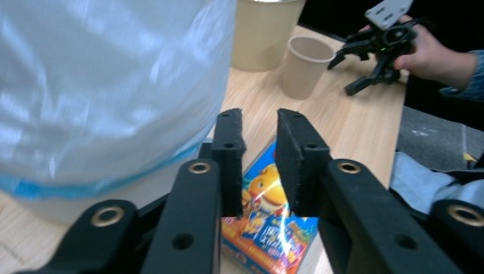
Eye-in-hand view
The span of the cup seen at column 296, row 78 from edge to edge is 6.2 centimetres.
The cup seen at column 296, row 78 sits 38.8 centimetres from the camera.
